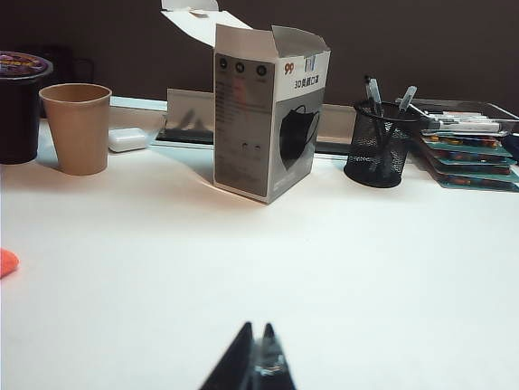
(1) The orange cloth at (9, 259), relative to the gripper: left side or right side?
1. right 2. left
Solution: 2.
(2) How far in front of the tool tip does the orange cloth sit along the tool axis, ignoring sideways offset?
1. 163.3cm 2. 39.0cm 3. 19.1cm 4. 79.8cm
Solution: 3.
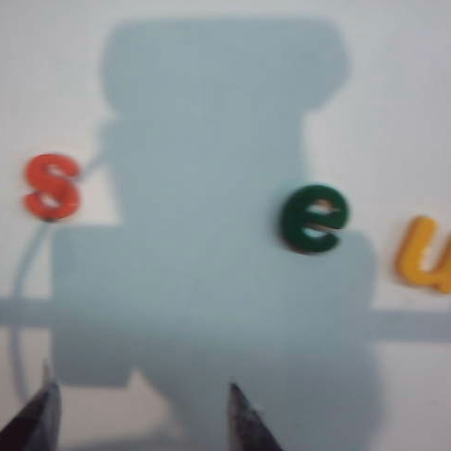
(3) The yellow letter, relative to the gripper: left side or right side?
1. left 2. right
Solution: 2.
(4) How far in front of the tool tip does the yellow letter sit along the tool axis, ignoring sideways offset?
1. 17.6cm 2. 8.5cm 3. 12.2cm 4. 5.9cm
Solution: 4.
